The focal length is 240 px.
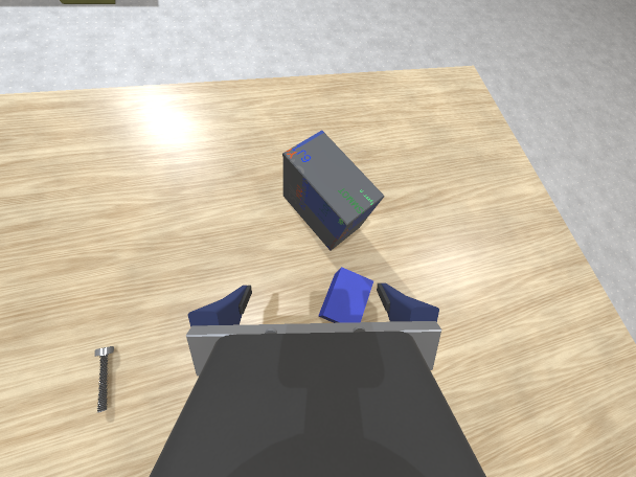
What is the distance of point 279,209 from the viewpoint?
0.844 feet

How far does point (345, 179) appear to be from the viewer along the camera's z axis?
0.195m

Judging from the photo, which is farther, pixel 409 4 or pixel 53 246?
pixel 409 4

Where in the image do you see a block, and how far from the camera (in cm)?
(346, 297), 20.5 cm

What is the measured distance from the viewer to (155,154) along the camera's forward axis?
259 mm

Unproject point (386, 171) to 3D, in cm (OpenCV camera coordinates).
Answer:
(8.3, -8.1, 29.2)

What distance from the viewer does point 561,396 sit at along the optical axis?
0.759 ft

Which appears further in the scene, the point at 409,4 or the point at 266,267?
the point at 409,4

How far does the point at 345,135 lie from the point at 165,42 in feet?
4.393

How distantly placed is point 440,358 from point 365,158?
0.752 feet

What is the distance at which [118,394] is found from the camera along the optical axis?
18.8cm

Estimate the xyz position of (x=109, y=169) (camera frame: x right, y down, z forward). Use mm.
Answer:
(-211, -69, 247)

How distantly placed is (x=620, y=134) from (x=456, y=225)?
194.3 centimetres

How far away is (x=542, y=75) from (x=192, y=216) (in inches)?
81.89

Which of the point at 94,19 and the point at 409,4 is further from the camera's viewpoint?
the point at 409,4

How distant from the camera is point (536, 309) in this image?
0.259 meters

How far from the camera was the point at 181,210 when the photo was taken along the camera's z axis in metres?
0.243

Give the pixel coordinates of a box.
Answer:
(327, 188)

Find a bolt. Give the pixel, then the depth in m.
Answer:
(103, 377), 0.184 m

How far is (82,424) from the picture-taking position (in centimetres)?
17.9
